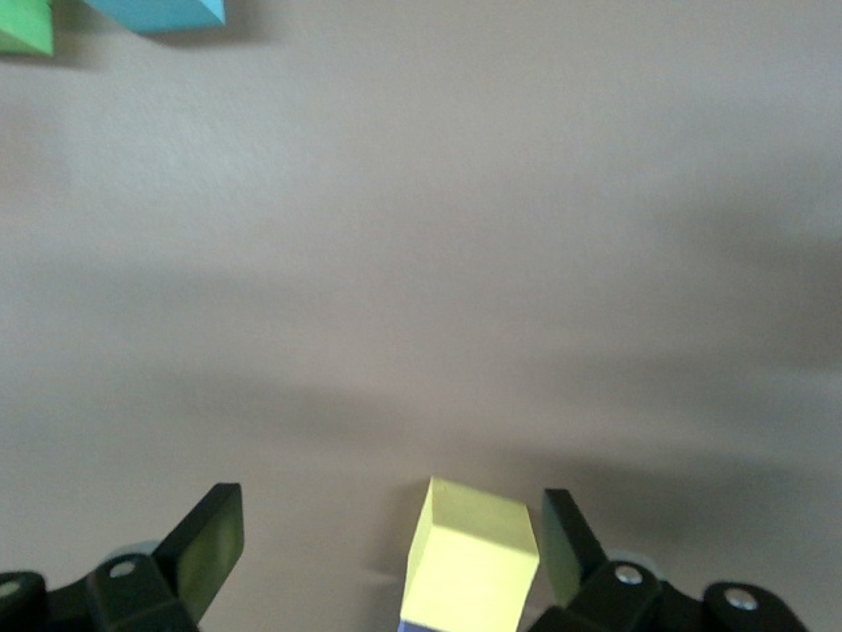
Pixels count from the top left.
TCP lateral offset to the light blue block seen at (153, 20)	5.8 inches to the left
depth to the green block seen at (24, 38)	11.6 inches
the light blue block seen at (153, 20) forward offset from the fingertips along the gripper's pointing direction	5.9 inches
left or right from the jaws to the pale yellow-green block seen at (471, 565)	right
measured depth of the pale yellow-green block seen at (471, 565)	10.8 inches
the green block seen at (24, 38) in-plane end effector correction	8.7 inches to the left and 8.4 inches up
Image up/down needed from the gripper axis for the pale yellow-green block seen at (471, 565)	down
Fingers up or down in cam image for the light blue block seen at (153, 20)	up
